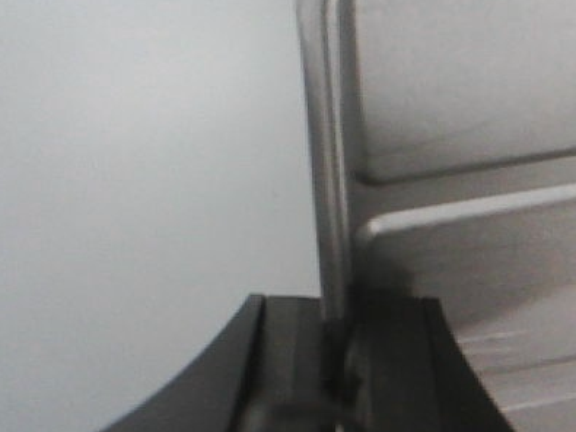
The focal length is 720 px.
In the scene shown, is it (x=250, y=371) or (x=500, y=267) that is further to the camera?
(x=500, y=267)

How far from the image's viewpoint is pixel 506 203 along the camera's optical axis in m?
0.121

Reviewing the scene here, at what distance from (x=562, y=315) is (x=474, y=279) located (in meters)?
0.021

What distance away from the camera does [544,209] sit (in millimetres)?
123

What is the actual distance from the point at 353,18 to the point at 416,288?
48 millimetres

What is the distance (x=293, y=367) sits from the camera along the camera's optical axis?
0.326 ft

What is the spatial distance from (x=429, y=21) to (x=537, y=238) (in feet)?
0.143

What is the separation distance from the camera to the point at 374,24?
0.108m

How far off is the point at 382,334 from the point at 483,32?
0.050 metres

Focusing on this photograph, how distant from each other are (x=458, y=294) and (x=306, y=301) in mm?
30

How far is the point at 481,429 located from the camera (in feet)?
0.273

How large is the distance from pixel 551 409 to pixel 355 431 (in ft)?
0.257

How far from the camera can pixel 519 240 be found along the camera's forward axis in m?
0.125

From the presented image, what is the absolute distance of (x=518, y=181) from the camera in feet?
0.397

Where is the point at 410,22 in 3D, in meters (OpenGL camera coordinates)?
(0.019, 0.029, -0.109)

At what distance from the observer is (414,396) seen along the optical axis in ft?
0.286

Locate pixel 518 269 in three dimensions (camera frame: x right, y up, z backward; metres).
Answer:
(0.041, -0.010, -0.128)

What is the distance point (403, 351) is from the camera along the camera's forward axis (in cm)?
9.7

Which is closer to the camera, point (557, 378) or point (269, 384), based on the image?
point (269, 384)

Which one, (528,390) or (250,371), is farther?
(528,390)

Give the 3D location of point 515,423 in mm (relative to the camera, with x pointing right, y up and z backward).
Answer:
(45, -41, -145)
